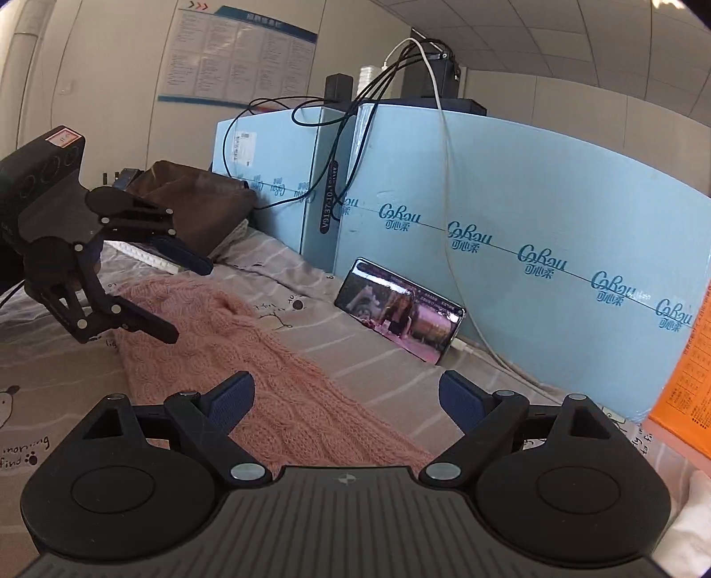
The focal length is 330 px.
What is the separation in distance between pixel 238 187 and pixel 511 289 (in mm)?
476

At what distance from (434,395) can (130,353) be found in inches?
10.32

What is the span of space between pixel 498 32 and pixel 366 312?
3408 mm

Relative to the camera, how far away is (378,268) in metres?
0.396

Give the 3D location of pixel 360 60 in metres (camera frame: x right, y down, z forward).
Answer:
(0.143, -2.074, 2.391)

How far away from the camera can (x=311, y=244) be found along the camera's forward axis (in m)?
0.511

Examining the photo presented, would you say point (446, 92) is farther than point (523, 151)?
Yes

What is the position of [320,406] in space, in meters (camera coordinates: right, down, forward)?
(-0.016, 0.076, 0.220)

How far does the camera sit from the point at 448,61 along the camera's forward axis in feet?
1.157

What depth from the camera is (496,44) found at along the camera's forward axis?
7.944 feet

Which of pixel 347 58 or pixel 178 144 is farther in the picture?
pixel 347 58

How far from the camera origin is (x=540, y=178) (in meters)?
0.275

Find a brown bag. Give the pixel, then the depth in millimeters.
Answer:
(196, 195), 519 millimeters

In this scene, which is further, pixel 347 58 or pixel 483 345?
pixel 347 58

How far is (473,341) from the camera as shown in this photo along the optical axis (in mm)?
349

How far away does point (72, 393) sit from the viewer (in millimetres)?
189

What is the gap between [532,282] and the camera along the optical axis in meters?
0.303

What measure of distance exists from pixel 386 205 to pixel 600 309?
0.887 feet
